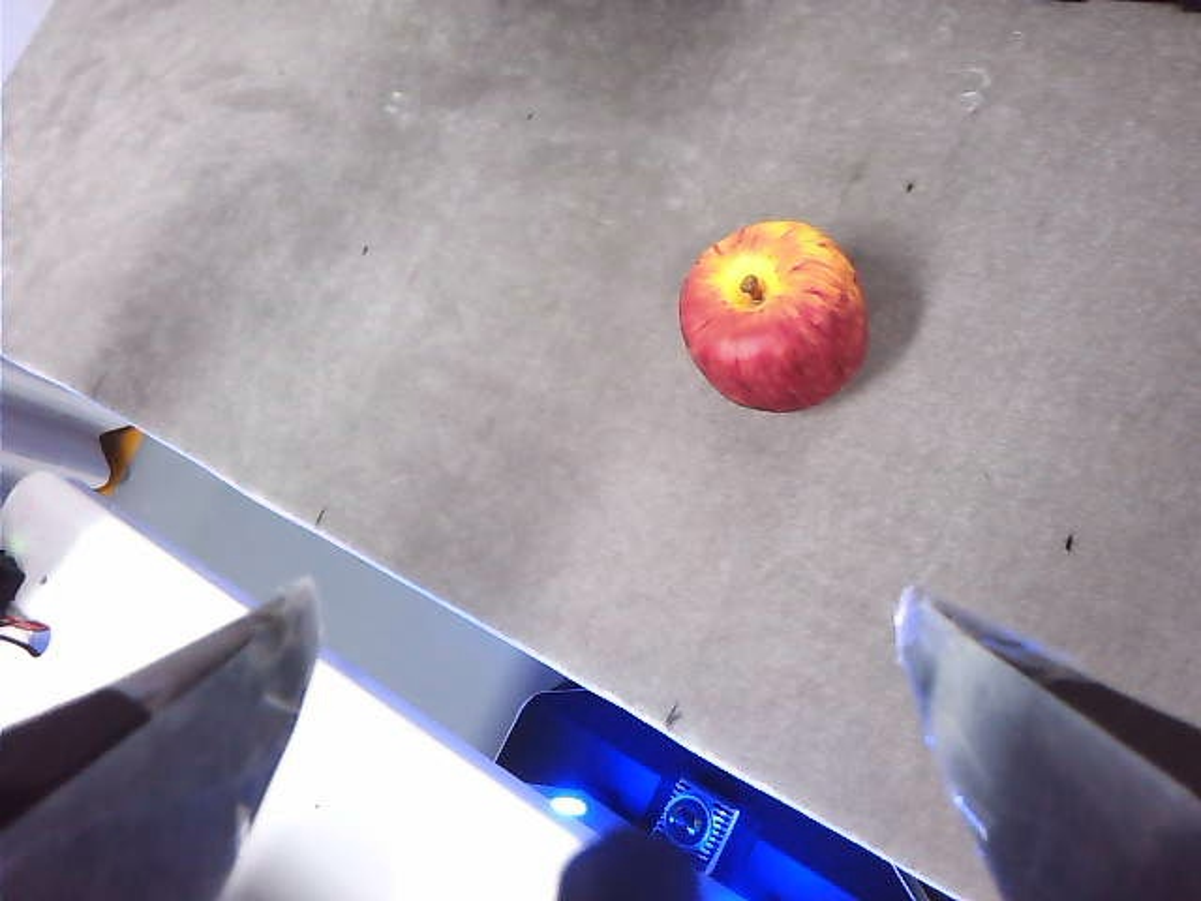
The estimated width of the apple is 7 cm.
